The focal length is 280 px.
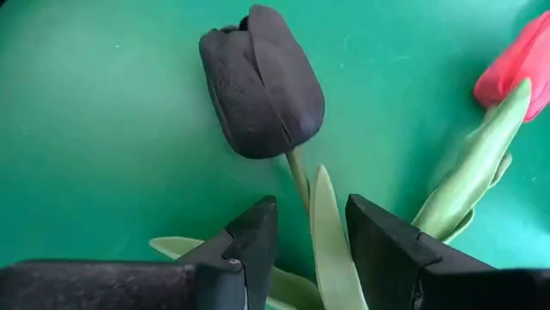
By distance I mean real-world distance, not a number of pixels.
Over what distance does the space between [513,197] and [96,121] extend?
0.190 metres

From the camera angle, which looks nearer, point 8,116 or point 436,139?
point 8,116

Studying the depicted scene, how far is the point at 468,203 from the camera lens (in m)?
0.109

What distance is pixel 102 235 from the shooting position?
88 millimetres

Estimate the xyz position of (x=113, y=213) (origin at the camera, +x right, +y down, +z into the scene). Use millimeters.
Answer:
(-53, 18, 89)

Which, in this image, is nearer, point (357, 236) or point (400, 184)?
point (357, 236)

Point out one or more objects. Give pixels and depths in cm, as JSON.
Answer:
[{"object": "black tulip", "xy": [262, 82], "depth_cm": 8.4}]

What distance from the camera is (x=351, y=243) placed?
9.2 centimetres

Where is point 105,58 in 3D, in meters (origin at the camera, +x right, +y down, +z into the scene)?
(-0.055, -0.032, 0.088)

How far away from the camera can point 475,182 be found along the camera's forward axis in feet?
0.350

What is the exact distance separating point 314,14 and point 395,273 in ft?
0.317

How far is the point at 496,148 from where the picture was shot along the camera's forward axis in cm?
10.4

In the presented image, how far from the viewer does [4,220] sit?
0.266 feet

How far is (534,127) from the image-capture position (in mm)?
146

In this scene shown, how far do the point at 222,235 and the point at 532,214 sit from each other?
168 millimetres

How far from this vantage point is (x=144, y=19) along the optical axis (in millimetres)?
92

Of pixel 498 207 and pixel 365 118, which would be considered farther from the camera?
pixel 498 207

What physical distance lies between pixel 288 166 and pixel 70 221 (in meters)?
0.073
